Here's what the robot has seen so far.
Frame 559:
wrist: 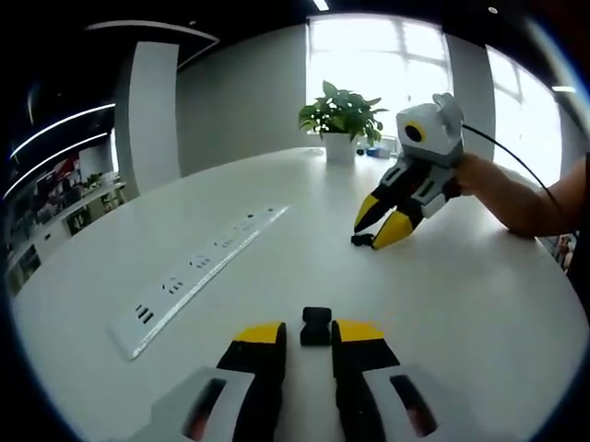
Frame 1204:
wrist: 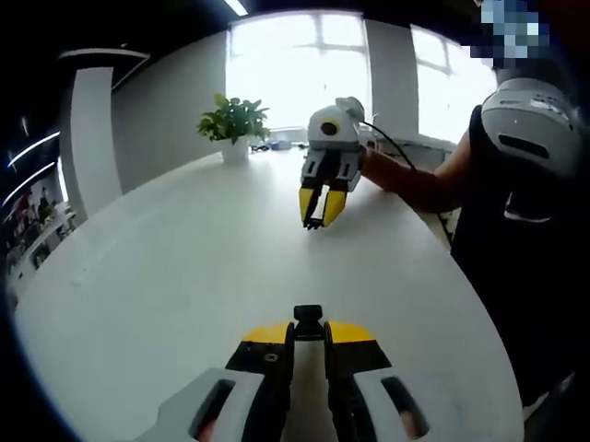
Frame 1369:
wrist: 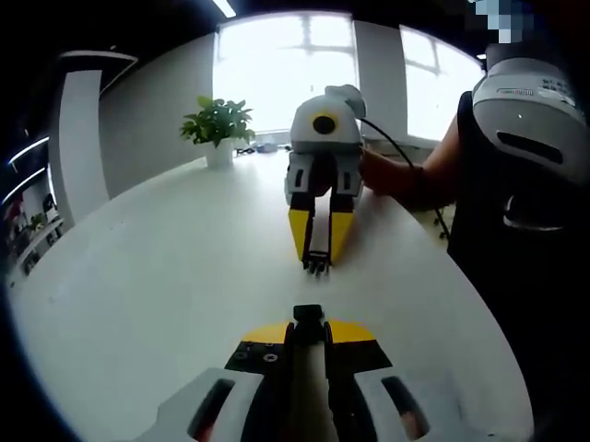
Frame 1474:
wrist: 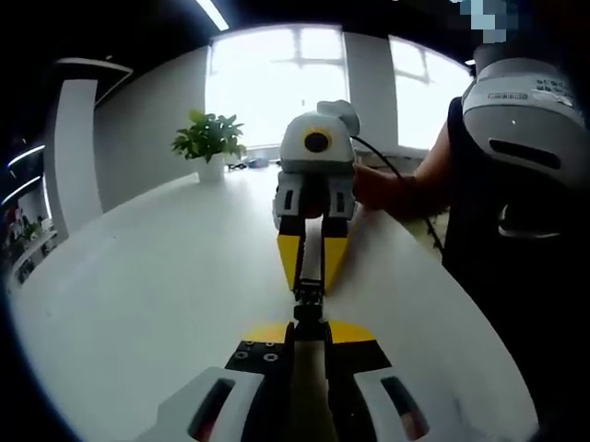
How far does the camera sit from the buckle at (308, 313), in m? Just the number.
0.127
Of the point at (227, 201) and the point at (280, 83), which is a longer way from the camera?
point at (280, 83)
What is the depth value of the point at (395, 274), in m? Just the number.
0.179
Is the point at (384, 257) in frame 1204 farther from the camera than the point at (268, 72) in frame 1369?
No
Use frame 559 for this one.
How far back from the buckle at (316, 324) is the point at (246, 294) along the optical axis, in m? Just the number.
0.035
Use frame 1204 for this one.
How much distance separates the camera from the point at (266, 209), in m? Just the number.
0.341
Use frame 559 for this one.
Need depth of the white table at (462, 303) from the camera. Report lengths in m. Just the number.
0.120
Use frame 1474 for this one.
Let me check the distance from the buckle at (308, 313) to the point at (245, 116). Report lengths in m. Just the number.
2.455
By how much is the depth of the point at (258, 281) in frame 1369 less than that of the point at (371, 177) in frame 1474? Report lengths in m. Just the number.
0.150
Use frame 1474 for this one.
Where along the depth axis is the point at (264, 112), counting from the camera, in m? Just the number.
1.983
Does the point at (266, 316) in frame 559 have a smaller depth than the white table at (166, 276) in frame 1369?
Yes
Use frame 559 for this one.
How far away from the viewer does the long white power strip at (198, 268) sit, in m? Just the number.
0.177
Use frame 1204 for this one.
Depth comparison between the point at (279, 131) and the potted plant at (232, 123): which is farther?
point at (279, 131)
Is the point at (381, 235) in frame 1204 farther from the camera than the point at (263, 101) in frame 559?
No
